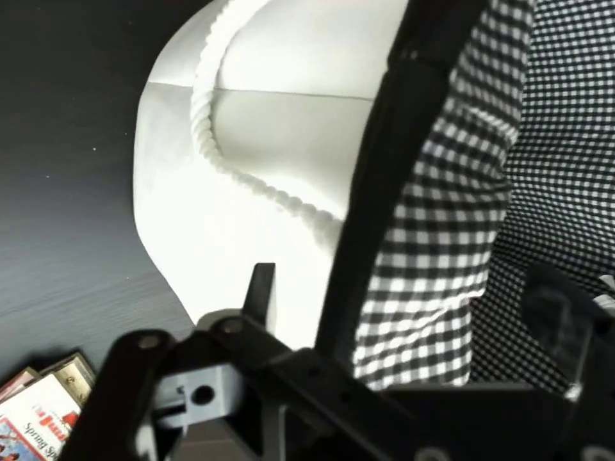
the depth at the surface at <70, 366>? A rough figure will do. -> Looks like 50 centimetres.
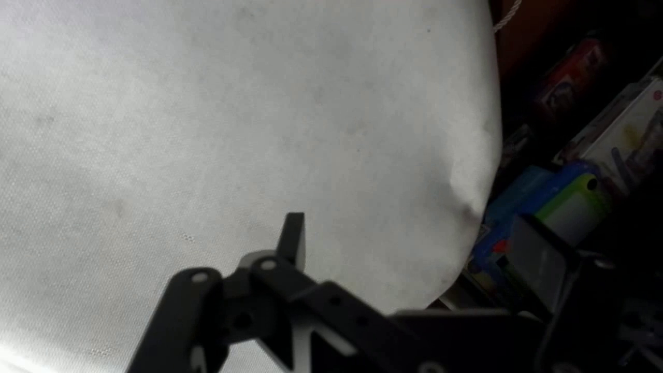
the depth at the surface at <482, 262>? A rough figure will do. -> Looks like 87 centimetres.
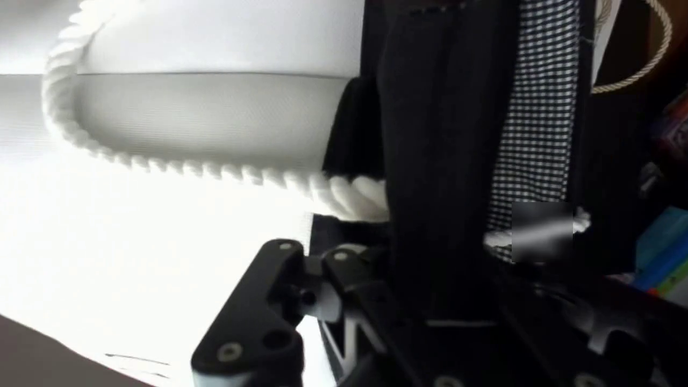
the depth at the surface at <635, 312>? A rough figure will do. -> Looks like 10 centimetres.
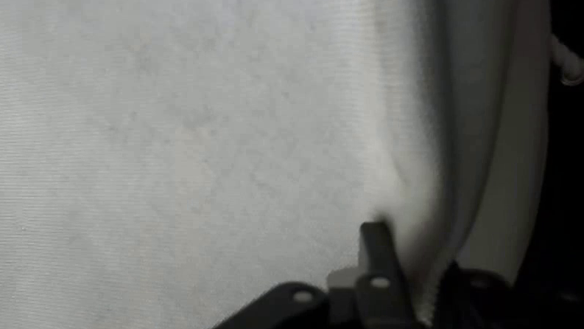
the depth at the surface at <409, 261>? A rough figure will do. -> Looks like 16 centimetres.
